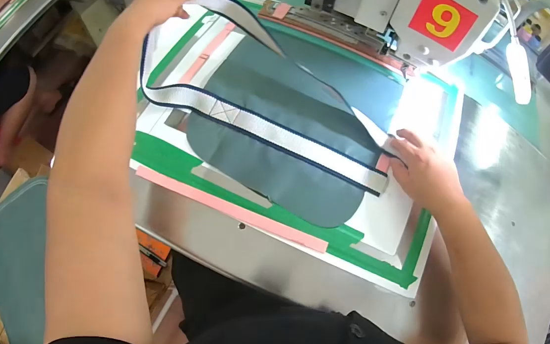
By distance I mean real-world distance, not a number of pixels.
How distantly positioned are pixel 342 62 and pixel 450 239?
332 mm

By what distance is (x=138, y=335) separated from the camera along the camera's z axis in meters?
0.180

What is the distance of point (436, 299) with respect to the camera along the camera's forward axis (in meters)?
0.386

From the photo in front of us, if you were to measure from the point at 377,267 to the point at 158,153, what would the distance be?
343 millimetres

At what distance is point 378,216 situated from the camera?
406 mm

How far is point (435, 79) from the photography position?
49.6cm

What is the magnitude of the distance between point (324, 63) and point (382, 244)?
1.012 feet

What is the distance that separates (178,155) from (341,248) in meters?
0.256

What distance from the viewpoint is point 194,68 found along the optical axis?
0.470 meters

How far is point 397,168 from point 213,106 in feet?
0.915

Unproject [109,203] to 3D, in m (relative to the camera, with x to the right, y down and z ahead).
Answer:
(-0.139, 0.023, 0.230)

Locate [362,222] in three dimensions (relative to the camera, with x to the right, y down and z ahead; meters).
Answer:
(0.119, 0.067, 0.402)

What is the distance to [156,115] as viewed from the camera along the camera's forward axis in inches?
17.26

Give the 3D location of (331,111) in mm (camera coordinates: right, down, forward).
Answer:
(86, -93, 458)

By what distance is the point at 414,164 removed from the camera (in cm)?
36.9

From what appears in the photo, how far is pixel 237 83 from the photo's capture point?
0.456 meters

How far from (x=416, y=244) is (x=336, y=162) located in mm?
165

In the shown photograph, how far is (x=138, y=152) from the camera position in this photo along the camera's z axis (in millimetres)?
416

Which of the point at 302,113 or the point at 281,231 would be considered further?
the point at 302,113
